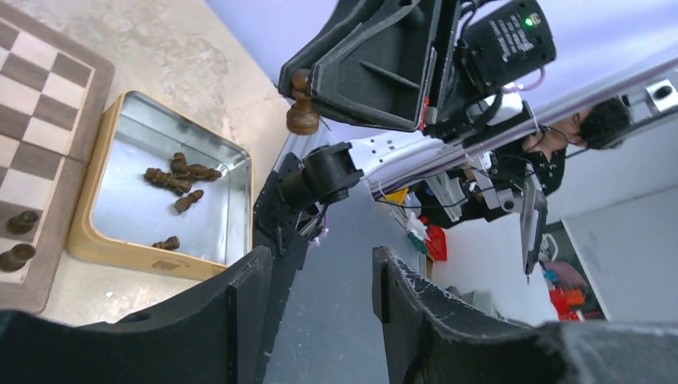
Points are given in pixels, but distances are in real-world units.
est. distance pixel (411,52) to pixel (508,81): 0.108 m
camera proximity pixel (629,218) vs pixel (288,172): Pixel (288,172)
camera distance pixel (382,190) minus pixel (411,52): 0.725 m
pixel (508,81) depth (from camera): 0.259 m
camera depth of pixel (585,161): 2.659 m
